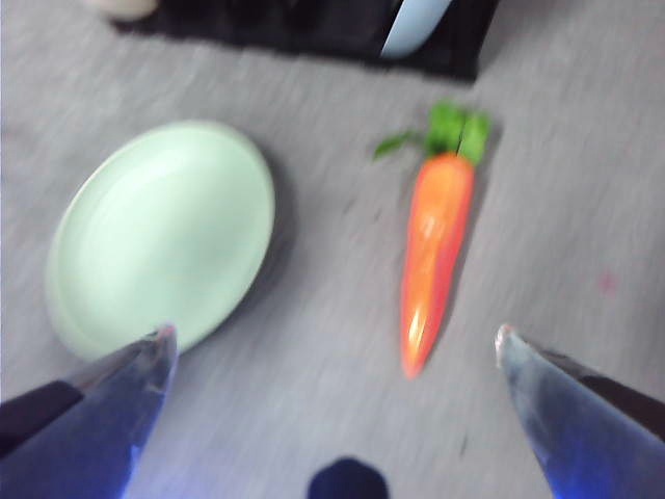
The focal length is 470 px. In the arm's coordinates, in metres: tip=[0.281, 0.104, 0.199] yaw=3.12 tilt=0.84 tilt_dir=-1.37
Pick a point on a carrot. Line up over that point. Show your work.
Carrot: pixel (434, 260)
Going straight down, the gripper lands at: (407, 413)
Gap right in the image ≈ 0.025 m
Gap up in the image ≈ 0.090 m
Image right, in the arm's axes = (cos(yaw), sin(yaw)) = (cos(3.12), sin(3.12)) = (-1.000, 0.022)
Image up, in the arm's axes = (-sin(yaw), cos(yaw)) = (-0.022, -1.000)
Move = gap right * image right + gap up * image up = 0.025 * (-1.000, 0.022) + 0.090 * (-0.022, -1.000) = (-0.027, -0.089) m
Goal = tip + move = (0.281, 0.104) + (-0.027, -0.089) = (0.254, 0.015) m
Distance to move = sqrt((-0.027)^2 + (-0.089)^2) = 0.093 m
Lined up before moving (within 0.02 m)? 0.093 >= 0.02, so no
